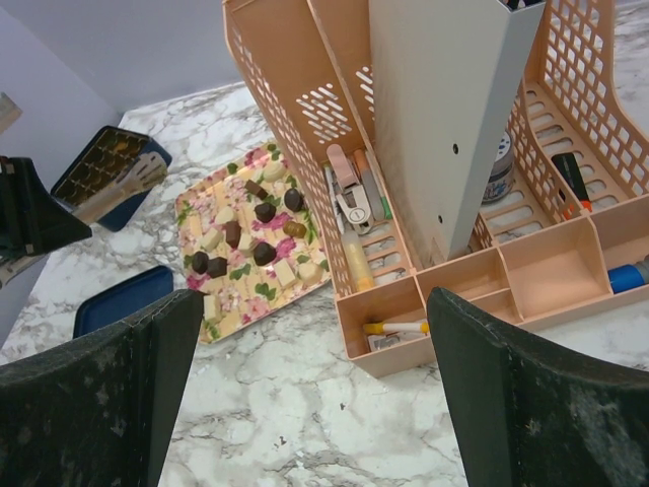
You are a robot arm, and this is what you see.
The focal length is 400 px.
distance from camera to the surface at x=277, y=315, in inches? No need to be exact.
21
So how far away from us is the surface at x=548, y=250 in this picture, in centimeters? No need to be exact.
39
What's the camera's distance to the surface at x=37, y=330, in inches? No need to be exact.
27
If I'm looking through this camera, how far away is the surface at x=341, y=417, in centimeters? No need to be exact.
43
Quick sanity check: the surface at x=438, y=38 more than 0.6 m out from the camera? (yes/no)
No
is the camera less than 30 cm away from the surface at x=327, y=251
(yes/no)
No
